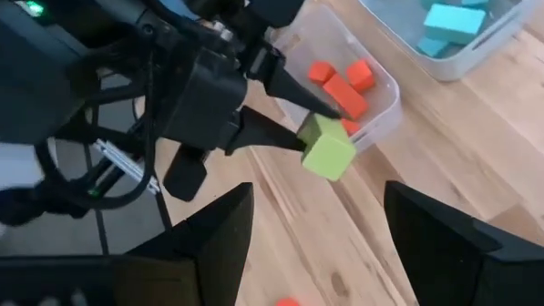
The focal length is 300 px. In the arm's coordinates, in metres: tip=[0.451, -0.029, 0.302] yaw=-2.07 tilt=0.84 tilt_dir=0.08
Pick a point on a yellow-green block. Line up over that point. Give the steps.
Yellow-green block: pixel (330, 151)
Spot straight below the gripper: (435, 225)
Error right in the picture ≈ -0.035 m
Error up in the picture ≈ 0.043 m
Picture right, in the arm's axes = (cos(yaw), sin(yaw)) = (cos(-2.07), sin(-2.07)) = (-0.479, -0.878)
Picture up, in the arm's axes = (-sin(yaw), cos(yaw)) = (0.878, -0.479)
Move = error right × picture right + error up × picture up = -0.035 × (-0.479, -0.878) + 0.043 × (0.878, -0.479) = (0.055, 0.010) m
New position = tip + move = (0.451, -0.029) + (0.055, 0.010) = (0.506, -0.019) m
Length of the move = √(0.055² + 0.010²) = 0.056 m
Already lined up (within 0.02 m)? 0.056 ≥ 0.02, so no
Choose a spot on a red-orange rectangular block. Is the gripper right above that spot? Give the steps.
Red-orange rectangular block: pixel (348, 97)
Spot straight below the gripper: (435, 225)
Error right in the picture ≈ -0.083 m
Error up in the picture ≈ 0.173 m
Picture right, in the arm's axes = (cos(yaw), sin(yaw)) = (cos(-2.07), sin(-2.07)) = (-0.479, -0.878)
Picture up, in the arm's axes = (-sin(yaw), cos(yaw)) = (0.878, -0.479)
Move = error right × picture right + error up × picture up = -0.083 × (-0.479, -0.878) + 0.173 × (0.878, -0.479) = (0.192, -0.010) m
New position = tip + move = (0.451, -0.029) + (0.192, -0.010) = (0.643, -0.039) m
Length of the move = √(0.192² + (-0.010)²) = 0.192 m
Lined up (within 0.02 m)? 0.192 ≥ 0.02, so no
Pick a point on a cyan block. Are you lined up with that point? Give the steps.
Cyan block: pixel (454, 23)
Spot straight below the gripper: (435, 225)
Error right in the picture ≈ 0.060 m
Error up in the picture ≈ 0.231 m
Picture right, in the arm's axes = (cos(yaw), sin(yaw)) = (cos(-2.07), sin(-2.07)) = (-0.479, -0.878)
Picture up, in the arm's axes = (-sin(yaw), cos(yaw)) = (0.878, -0.479)
Move = error right × picture right + error up × picture up = 0.060 × (-0.479, -0.878) + 0.231 × (0.878, -0.479) = (0.174, -0.163) m
New position = tip + move = (0.451, -0.029) + (0.174, -0.163) = (0.625, -0.192) m
Length of the move = √(0.174² + (-0.163)²) = 0.238 m
Lined up (within 0.02 m)? 0.238 ≥ 0.02, so no
